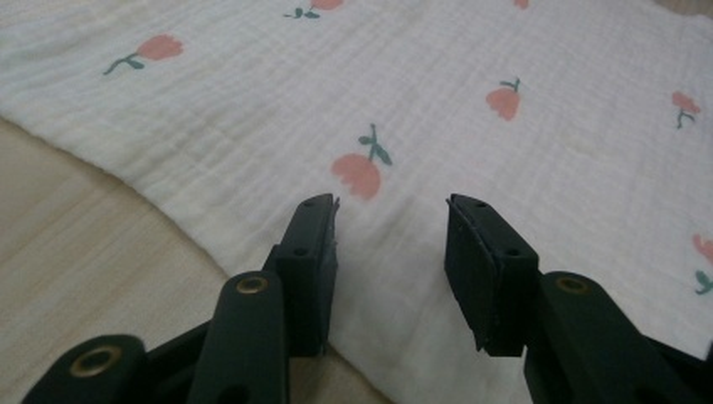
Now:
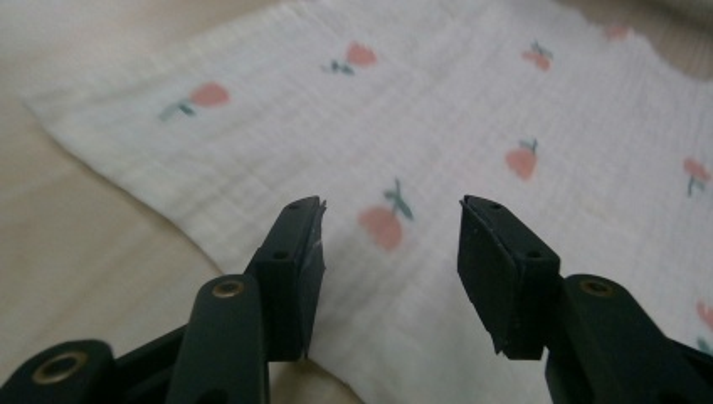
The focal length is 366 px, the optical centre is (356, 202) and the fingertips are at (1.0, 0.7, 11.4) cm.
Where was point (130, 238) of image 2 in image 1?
[72, 199]
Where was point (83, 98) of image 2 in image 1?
[10, 55]
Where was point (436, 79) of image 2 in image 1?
[409, 20]
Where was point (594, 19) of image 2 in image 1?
out of view
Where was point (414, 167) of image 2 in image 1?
[390, 111]
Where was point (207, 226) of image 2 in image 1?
[163, 183]
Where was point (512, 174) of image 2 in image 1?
[494, 114]
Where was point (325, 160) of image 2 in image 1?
[293, 108]
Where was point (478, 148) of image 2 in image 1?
[457, 89]
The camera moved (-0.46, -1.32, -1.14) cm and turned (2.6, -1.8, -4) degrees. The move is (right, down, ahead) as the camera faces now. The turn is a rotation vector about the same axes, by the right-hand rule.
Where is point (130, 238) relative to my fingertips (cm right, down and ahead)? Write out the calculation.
Same point in image 1: (72, 199)
Lens distortion: small
With the camera's turn undone = (72, 199) rotated by (-2.6, 1.8, 4) degrees = (90, 197)
Parallax in y = 197 − 238 = -41 px
Pixels from centre = 197 − 202 = -5 px
Depth = (focal length × move down − pixels from centre × move ahead) / parallax = (366 × (-1.32) − (-5) × (-1.14)) / (-41) = (-483.12 − 5.7) / (-41) = -488.82 / (-41) = 11.9 cm
Right of the camera = (x − centre x) × depth / focal length = (130 − 356) × 11.9 / 366 = -7.3 cm
Down from the camera = (y − centre y) × depth / focal length = (238 − 202) × 11.9 / 366 = 1.2 cm
Offset = (right, down, depth) − fingertips = (-7.3, 1.2, 11.9) − (1.0, 0.7, 11.4) = (-8.3, 0.5, 0.5) cm
Would closing now pinch that exact spot? no
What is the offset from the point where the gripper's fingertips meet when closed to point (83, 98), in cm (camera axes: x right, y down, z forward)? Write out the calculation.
Same point in image 1: (10, 55)
Lens distortion: small
With the camera's turn undone = (10, 55) rotated by (-2.6, 1.8, 4) degrees = (47, 56)
Parallax in y = 56 − 98 = -42 px
Pixels from centre = 56 − 202 = -146 px
Depth = (focal length × move down − pixels from centre × move ahead) / parallax = (366 × (-1.32) − (-146) × (-1.14)) / (-42) = (-483.12 − 166.44) / (-42) = -649.56 / (-42) = 15.5 cm
Right of the camera = (x − centre x) × depth / focal length = (83 − 356) × 15.5 / 366 = -11.6 cm
Down from the camera = (y − centre y) × depth / focal length = (98 − 202) × 15.5 / 366 = -4.4 cm
Offset = (right, down, depth) − fingertips = (-11.6, -4.4, 15.5) − (1.0, 0.7, 11.4) = (-12.6, -5.1, 4.1) cm
Would closing now pinch that exact spot? no
